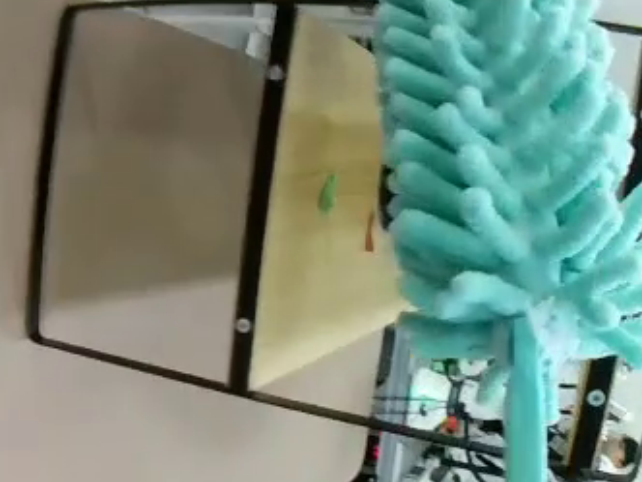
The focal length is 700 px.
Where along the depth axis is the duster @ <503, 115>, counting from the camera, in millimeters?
It's about 151mm away.
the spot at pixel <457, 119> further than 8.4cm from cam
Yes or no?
yes
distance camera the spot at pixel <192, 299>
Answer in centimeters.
Its depth is about 60.0cm.
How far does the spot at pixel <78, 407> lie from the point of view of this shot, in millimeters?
Approximately 471mm.
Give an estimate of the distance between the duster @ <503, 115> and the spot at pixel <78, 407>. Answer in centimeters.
~41.2cm
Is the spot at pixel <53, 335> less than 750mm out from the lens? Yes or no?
yes
